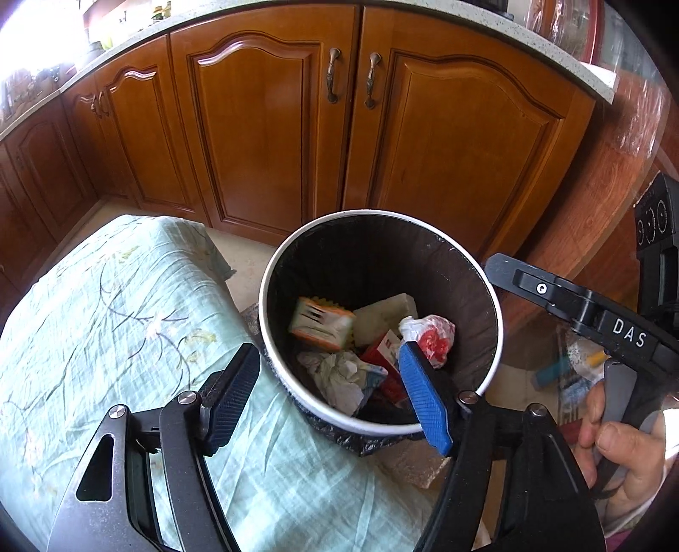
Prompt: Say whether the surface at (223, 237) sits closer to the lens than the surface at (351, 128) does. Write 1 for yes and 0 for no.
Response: 0

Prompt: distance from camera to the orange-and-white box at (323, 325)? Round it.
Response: 22 cm

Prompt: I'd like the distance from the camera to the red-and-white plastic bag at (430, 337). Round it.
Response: 23 cm

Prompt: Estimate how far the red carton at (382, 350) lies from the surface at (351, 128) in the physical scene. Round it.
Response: 42 cm

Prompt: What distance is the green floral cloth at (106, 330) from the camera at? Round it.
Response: 19 cm

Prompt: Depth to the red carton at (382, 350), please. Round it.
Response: 24 cm

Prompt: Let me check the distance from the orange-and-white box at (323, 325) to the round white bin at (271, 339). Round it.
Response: 7 cm

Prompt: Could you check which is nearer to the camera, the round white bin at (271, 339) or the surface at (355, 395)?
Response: the round white bin at (271, 339)

